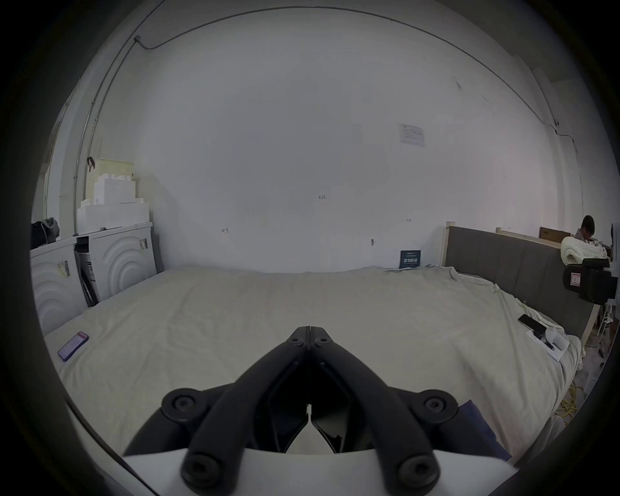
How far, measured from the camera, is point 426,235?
1.175 metres

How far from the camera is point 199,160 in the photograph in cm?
103.5

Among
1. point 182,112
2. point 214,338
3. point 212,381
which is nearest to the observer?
point 212,381

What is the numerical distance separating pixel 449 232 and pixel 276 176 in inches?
49.65

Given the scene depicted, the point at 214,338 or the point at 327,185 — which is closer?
the point at 214,338

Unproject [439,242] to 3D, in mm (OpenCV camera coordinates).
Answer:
(992, -47, 1184)

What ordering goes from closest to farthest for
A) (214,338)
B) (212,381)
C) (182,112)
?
(212,381)
(214,338)
(182,112)

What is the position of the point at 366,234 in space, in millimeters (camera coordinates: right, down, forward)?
(366, -95, 1165)

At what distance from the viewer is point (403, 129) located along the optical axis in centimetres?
102.7

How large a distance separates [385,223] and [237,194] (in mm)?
990

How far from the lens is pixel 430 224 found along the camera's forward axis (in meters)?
1.160

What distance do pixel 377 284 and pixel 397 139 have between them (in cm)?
100.1

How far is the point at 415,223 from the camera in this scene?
1157 millimetres

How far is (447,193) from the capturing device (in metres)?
1.116

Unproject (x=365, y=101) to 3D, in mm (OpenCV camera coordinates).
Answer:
(390, -1040, 983)

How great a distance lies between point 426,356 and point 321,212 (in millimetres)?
949

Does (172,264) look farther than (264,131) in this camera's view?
Yes

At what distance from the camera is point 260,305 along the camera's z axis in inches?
26.89

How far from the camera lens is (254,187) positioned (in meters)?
1.091

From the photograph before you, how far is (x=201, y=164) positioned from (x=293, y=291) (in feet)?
3.473

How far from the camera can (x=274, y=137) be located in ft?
3.375

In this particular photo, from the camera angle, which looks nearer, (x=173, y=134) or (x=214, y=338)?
(x=214, y=338)

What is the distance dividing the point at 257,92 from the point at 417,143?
1199 mm
